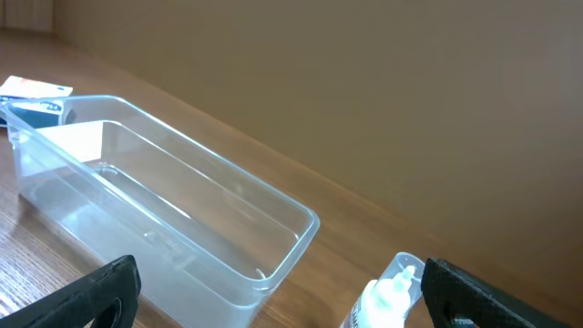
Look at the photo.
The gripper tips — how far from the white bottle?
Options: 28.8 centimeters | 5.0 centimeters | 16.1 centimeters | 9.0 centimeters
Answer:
16.1 centimeters
